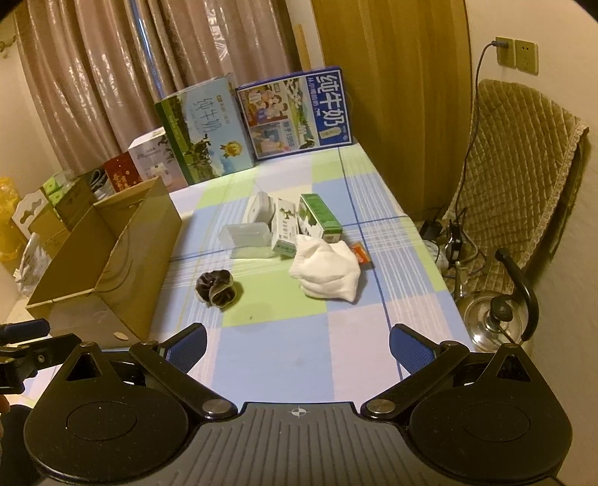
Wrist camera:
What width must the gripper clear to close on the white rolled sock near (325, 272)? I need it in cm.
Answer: 9.0 centimeters, roughly.
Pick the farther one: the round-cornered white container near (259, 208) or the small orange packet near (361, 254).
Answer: The round-cornered white container, by depth.
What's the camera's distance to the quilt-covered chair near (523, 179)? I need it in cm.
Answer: Looks like 51.9 centimeters.
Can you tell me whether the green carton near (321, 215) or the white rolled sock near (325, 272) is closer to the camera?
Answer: The white rolled sock is closer to the camera.
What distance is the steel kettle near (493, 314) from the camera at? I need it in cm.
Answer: Estimated at 40.0 centimeters.
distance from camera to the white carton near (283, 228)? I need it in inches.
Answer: Approximately 17.7 inches.
